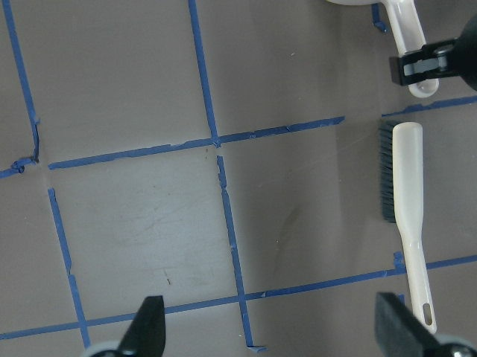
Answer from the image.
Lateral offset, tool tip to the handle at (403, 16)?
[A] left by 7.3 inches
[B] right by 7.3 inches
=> [B]
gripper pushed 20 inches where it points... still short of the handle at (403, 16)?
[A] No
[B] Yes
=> [A]
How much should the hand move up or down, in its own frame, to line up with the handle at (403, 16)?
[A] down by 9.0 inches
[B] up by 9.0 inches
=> [B]
